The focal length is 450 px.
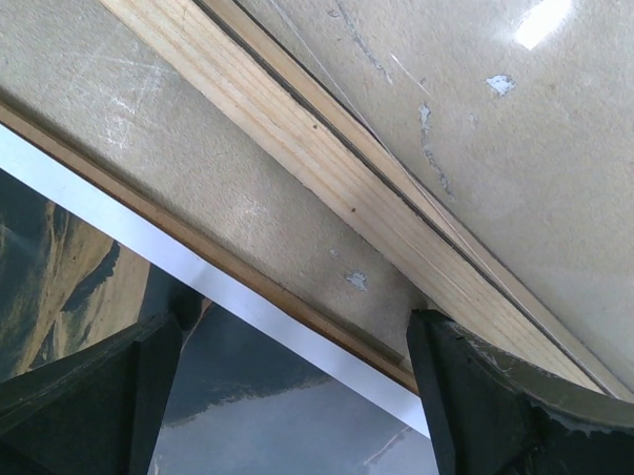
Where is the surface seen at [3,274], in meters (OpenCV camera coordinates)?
(-0.106, 0.013, 0.151)

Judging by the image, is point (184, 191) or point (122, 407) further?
point (184, 191)

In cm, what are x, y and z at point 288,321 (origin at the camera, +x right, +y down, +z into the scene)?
(-0.9, 2.8, 14.9)

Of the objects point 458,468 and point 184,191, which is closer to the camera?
point 458,468

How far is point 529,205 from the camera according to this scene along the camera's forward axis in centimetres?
13.5

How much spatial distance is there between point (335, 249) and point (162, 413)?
0.072m

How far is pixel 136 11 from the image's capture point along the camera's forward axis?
115 mm

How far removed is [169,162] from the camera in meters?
0.137

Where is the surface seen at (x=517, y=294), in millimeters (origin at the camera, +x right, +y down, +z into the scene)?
(66, 19, 147)

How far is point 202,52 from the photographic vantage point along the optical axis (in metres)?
0.114

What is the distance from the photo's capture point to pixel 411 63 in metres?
0.122

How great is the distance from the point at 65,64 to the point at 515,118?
128 millimetres

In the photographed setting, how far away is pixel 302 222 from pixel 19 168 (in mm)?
86

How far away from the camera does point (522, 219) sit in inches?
5.39

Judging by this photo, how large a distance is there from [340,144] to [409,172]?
2.5cm

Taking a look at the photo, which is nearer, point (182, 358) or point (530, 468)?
point (530, 468)

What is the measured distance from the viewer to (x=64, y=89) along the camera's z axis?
0.130 m

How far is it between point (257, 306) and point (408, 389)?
6.1 centimetres

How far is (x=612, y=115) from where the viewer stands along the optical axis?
0.124 metres

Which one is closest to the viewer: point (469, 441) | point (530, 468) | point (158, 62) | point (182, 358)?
point (530, 468)

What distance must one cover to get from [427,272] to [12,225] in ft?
0.432

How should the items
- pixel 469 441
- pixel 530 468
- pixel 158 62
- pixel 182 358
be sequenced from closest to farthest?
pixel 530 468 < pixel 469 441 < pixel 158 62 < pixel 182 358

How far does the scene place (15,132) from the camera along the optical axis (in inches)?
5.16
